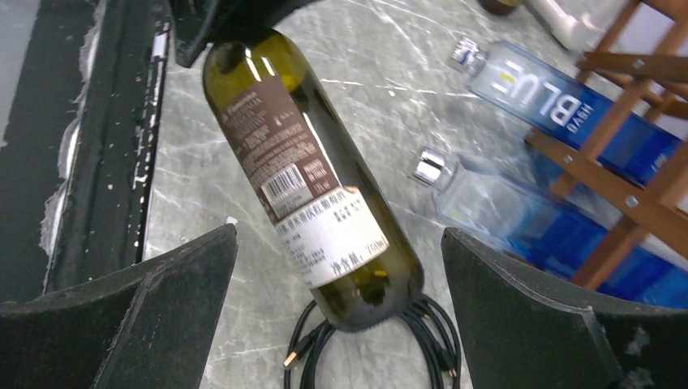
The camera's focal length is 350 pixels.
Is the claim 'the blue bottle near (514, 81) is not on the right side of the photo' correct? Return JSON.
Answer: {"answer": "no"}
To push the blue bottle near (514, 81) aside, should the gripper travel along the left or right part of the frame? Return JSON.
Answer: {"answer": "right"}
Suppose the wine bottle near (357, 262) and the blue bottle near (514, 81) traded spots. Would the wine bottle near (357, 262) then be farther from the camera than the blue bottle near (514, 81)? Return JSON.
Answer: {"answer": "yes"}
